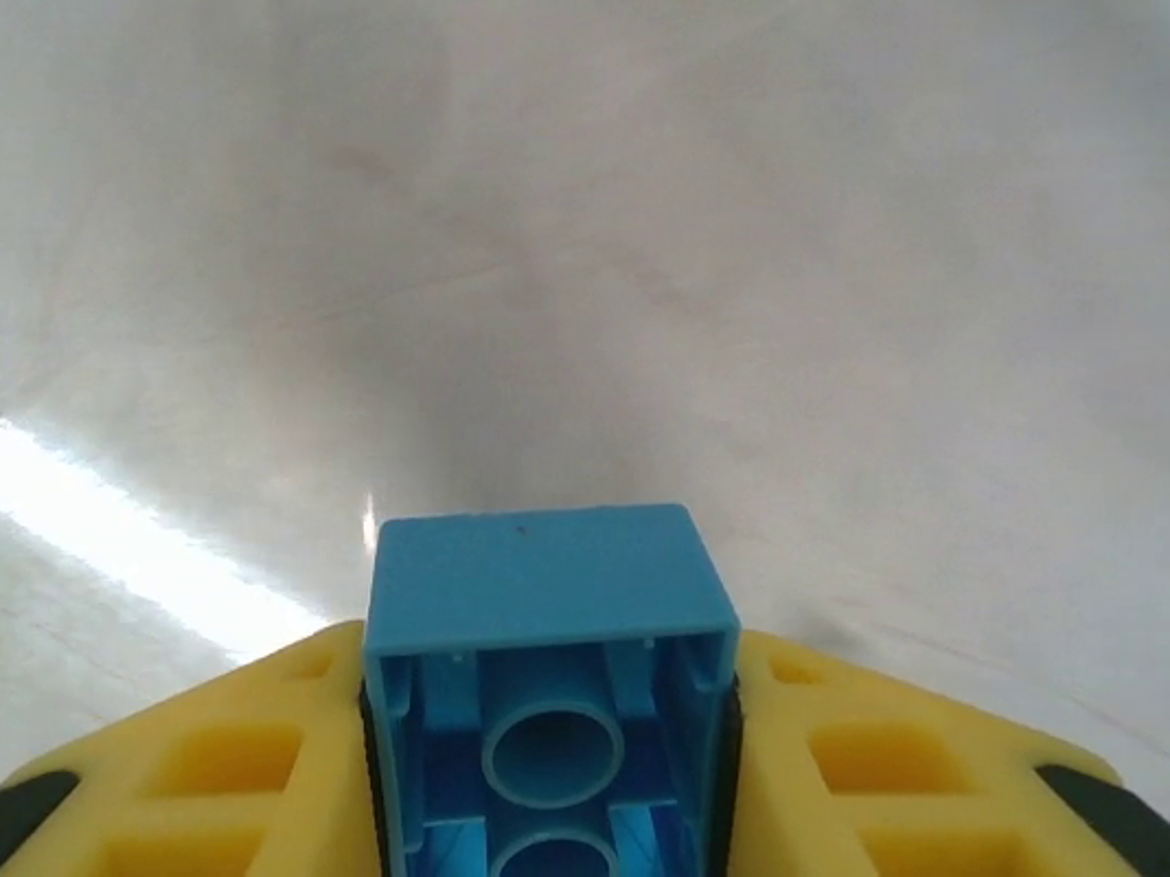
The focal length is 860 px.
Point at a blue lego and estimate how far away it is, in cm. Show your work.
Location: (551, 647)
Endpoints: (366, 690), (730, 690)
Apparent span = 730 − 366 = 364 px
Physical span ≈ 3.0 cm
Distance from the camera = focal length × physical span / apparent span = 860 × 3.0 / 364 = 7.1 cm
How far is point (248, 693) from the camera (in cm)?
7.3
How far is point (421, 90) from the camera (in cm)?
11.5
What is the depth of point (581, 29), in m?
0.117
